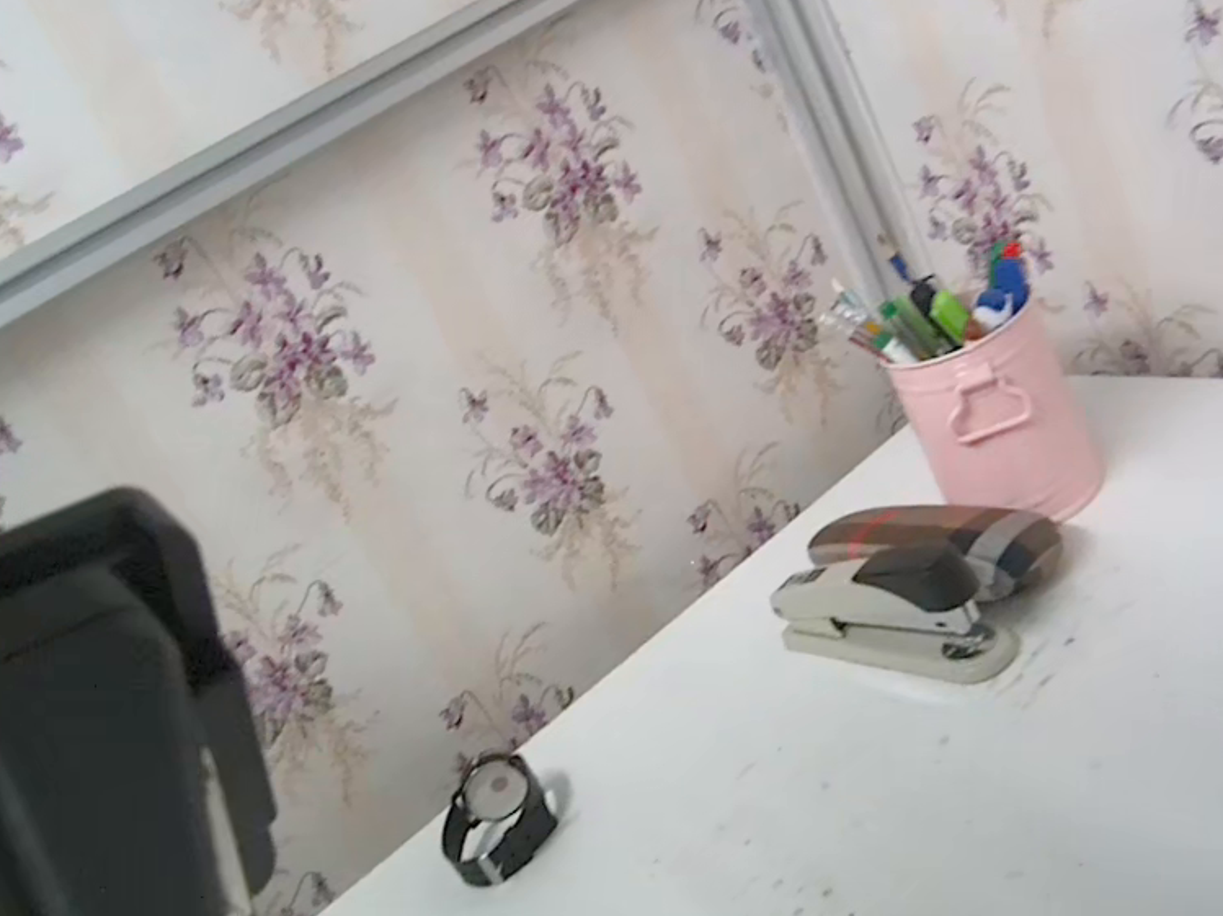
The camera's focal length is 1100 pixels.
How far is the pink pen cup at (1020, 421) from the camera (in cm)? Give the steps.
Physical span ≈ 8.5 cm
Edge pixels: (929, 463), (1073, 398)
Span in pixels = √((1073 − 929)² + (463 − 398)²) = 158 px
Distance = focal length × physical span ÷ span in pixels = 1100 × 8.5 ÷ 158 = 59.2 cm
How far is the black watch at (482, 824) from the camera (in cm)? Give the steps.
Physical span ≈ 6.8 cm
Edge pixels: (445, 855), (538, 779)
Span in pixels = √((538 − 445)² + (855 − 779)²) = 120 px
Distance = focal length × physical span ÷ span in pixels = 1100 × 6.8 ÷ 120 = 62.3 cm
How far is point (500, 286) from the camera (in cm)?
77.2
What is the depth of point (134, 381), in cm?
67.3
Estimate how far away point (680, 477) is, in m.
0.843
